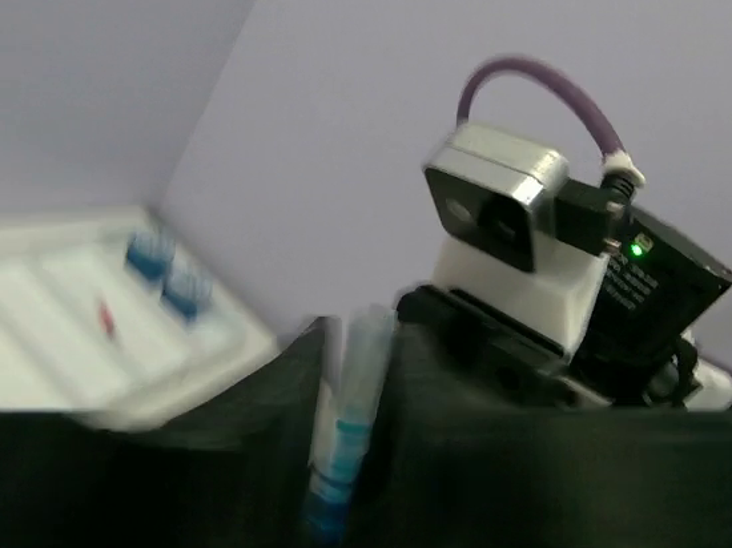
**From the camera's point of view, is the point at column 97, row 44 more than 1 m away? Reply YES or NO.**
NO.

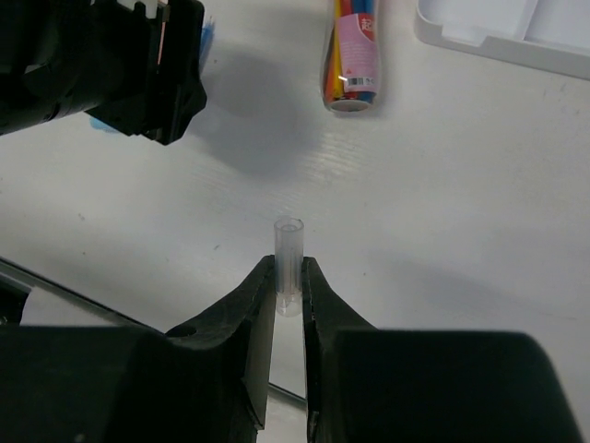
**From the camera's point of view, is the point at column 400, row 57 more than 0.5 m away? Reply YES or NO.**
NO.

